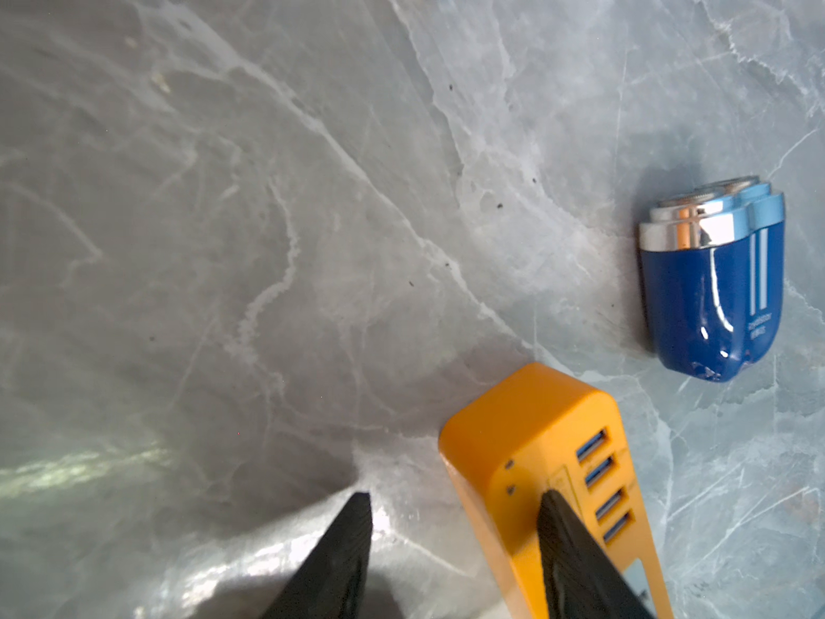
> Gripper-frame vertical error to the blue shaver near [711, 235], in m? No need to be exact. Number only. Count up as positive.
0.06
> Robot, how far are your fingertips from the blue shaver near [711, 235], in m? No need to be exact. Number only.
0.12
